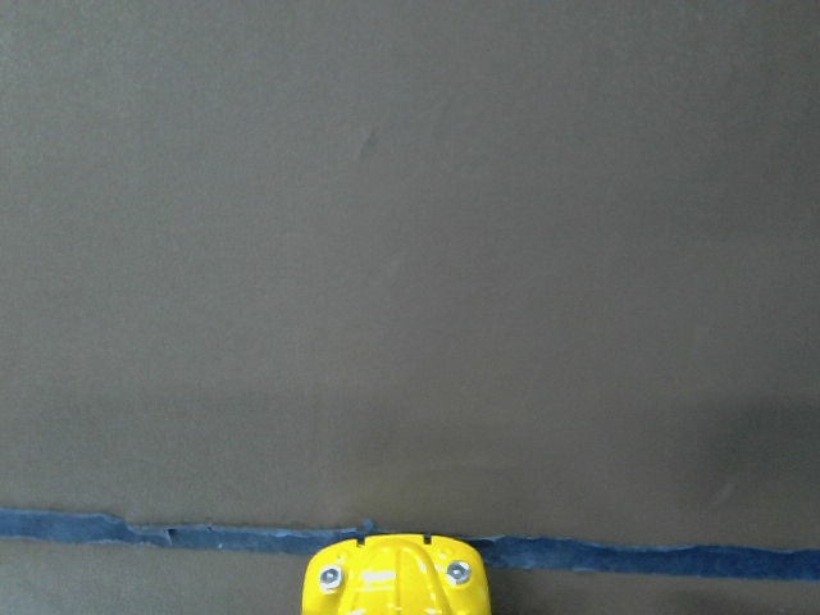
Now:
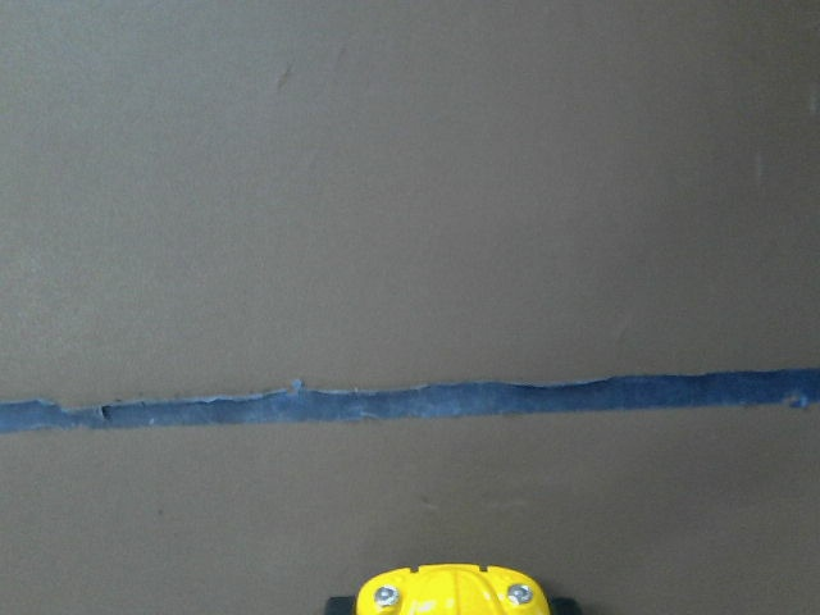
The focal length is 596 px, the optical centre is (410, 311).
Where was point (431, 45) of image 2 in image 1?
[561, 112]
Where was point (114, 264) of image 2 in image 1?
[169, 377]
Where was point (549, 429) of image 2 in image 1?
[620, 590]
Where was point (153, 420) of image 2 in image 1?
[221, 545]
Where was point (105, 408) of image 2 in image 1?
[172, 529]
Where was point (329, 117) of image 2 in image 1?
[422, 209]
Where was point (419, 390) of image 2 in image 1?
[494, 541]
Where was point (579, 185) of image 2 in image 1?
[712, 326]
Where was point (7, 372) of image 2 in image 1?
[66, 483]
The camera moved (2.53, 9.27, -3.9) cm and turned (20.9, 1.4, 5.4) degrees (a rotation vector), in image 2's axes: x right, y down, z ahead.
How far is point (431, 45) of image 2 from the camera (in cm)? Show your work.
In image 1: (561, 112)
Lens distortion: small
With the camera's turn undone = (561, 112) rotated by (-20.9, -1.4, -5.4) degrees = (529, 325)
Disparity in y = 325 - 45 = 280 px
Pixels from centre = 325 - 311 = 14 px
Depth = (focal length × move down - pixels from centre × move ahead) / disparity = (596 × 9.27 - 14 × (-3.9)) / 280 = (5524.92 - (-54.6)) / 280 = 5579.52 / 280 = 19.9 cm
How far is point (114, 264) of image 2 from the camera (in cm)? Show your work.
In image 1: (169, 377)
Lens distortion: small
With the camera's turn undone = (169, 377) rotated by (-20.9, -1.4, -5.4) degrees = (139, 647)
Disparity in y = 647 - 264 = 383 px
Pixels from centre = 647 - 311 = 336 px
Depth = (focal length × move down - pixels from centre × move ahead) / disparity = (596 × 9.27 - 336 × (-3.9)) / 383 = (5524.92 - (-1310.4)) / 383 = 6835.32 / 383 = 17.8 cm
